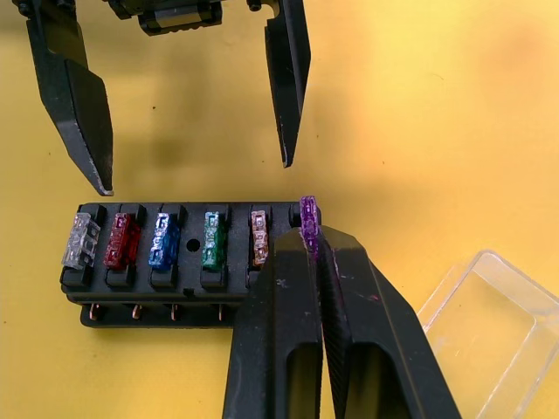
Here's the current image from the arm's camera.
Query: how long is the red fuse located at x=119, y=255 actually, not in the image
I need it in centimetres. Spell it out.
Result: two centimetres
